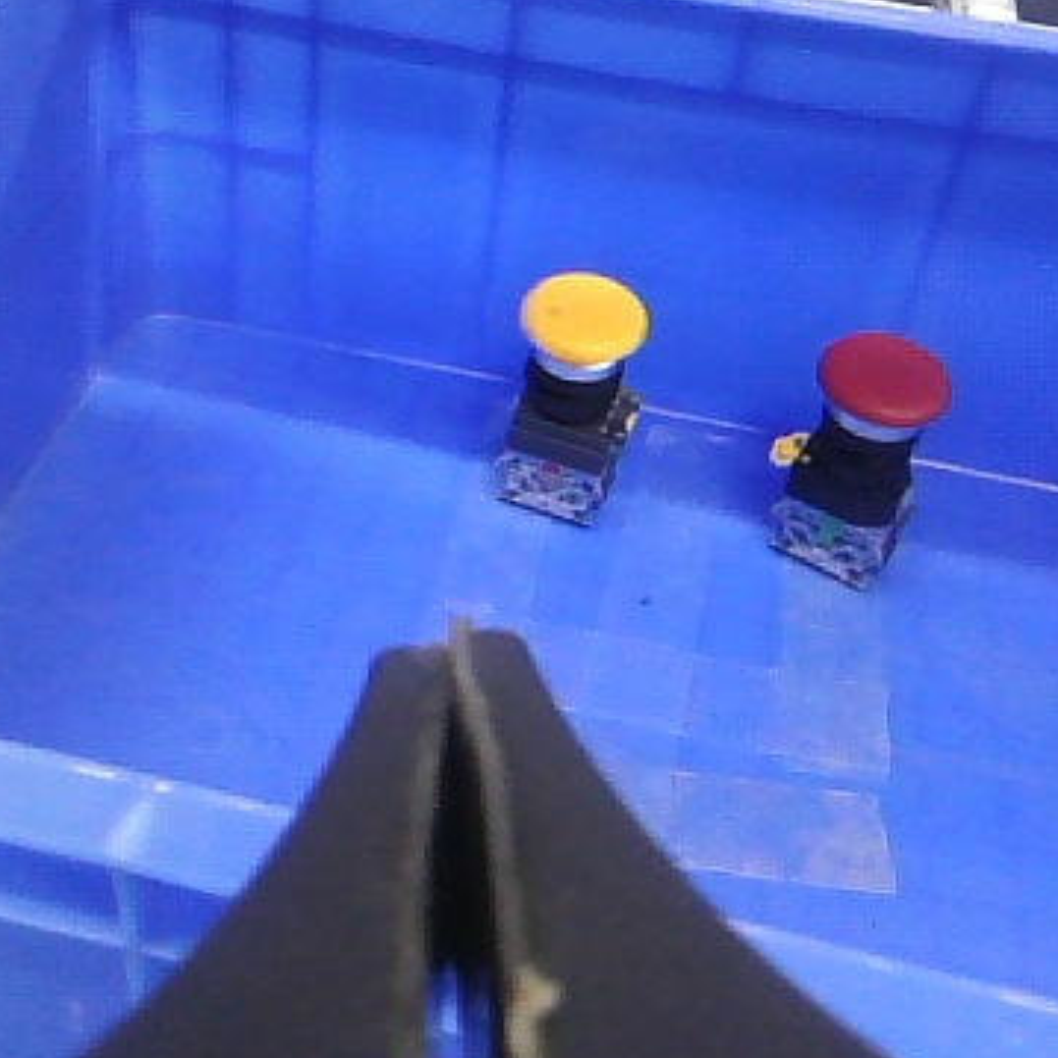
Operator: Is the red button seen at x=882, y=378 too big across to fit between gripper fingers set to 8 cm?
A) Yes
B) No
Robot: B
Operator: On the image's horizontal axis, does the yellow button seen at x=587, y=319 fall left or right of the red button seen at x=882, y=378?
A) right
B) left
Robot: B
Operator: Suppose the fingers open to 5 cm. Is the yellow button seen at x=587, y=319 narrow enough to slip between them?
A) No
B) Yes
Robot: B
